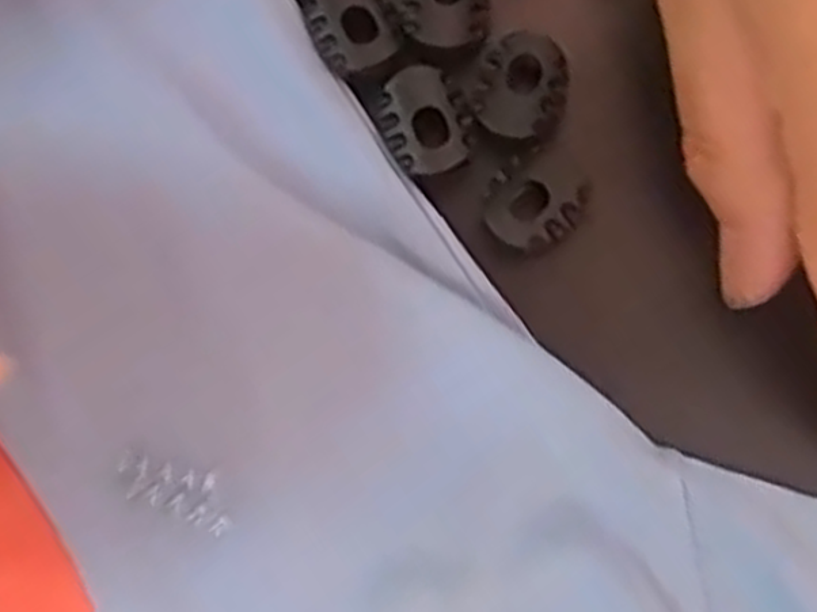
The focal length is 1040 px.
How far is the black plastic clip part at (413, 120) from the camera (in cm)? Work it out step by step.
Opposite edges: (398, 71), (444, 173)
Actual span ≈ 2.2 cm
Apparent span = √((444 - 398)² + (173 - 71)²) = 112 px
Depth = focal length × actual span / apparent span = 1040 × 2.2 / 112 = 20.4 cm
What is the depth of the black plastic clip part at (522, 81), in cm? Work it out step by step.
Opposite edges: (516, 31), (516, 146)
Actual span ≈ 2.3 cm
Apparent span = 146 - 31 = 115 px
Depth = focal length × actual span / apparent span = 1040 × 2.3 / 115 = 20.8 cm
